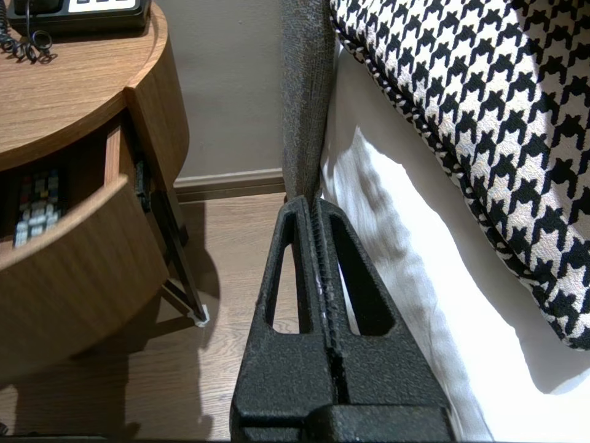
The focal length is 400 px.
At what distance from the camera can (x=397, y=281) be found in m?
0.34

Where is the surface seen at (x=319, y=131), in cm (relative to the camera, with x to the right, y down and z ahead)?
(3.4, -12.5, 55.4)

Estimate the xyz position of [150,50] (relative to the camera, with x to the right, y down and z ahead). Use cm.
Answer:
(-16.1, -19.1, 43.1)

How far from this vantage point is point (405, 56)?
11.98 inches

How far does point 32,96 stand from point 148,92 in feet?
0.38

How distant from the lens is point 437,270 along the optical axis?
0.30 metres

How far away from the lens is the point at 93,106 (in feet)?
1.22

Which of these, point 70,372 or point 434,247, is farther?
point 70,372

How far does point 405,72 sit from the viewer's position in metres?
0.30

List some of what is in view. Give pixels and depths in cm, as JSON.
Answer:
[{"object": "bed", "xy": [393, 247], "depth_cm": 33.7}]

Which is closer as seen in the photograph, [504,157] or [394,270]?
[504,157]

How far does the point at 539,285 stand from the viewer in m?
0.24

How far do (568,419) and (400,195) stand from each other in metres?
0.18

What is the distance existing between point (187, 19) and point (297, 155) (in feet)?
1.07

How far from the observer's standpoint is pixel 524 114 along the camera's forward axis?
239mm

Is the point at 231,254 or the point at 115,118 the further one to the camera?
the point at 231,254

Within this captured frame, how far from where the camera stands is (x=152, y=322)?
83.7 cm

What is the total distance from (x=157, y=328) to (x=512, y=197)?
0.77m
